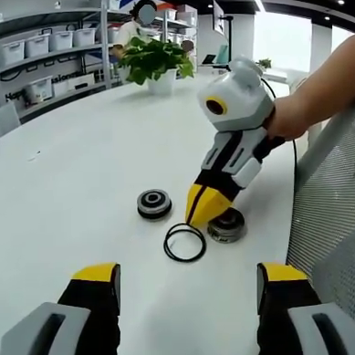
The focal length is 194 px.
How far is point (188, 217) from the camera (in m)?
0.21
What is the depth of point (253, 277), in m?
0.17
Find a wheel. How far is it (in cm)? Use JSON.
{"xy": [153, 204], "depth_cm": 22.6}
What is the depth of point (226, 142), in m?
0.24
